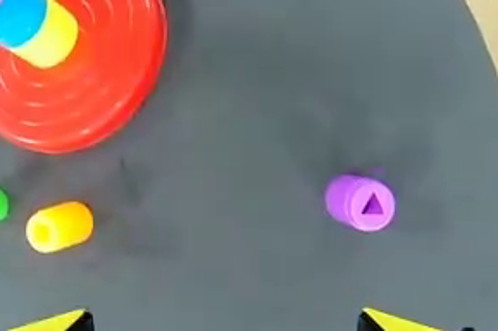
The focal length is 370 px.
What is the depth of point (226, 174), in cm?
26.4
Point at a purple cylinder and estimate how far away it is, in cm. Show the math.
Location: (359, 200)
Edges: (355, 227), (365, 178)
Apparent size = √((365 − 355)² + (227 − 178)²) = 50 px
Physical size ≈ 3.1 cm
Distance from the camera = focal length × physical size ÷ apparent size = 370 × 3.1 ÷ 50 = 22.9 cm
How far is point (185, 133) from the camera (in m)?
0.262
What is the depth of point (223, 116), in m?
0.261
